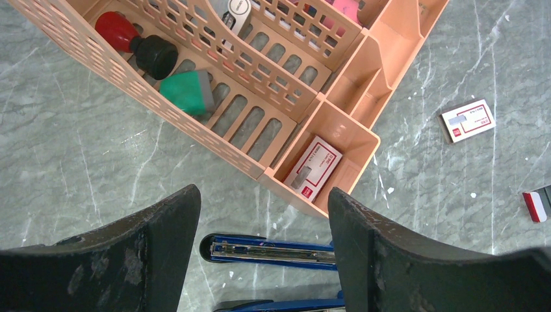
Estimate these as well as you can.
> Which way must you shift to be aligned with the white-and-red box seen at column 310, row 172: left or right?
right
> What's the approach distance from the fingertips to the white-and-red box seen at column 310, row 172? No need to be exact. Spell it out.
ten centimetres
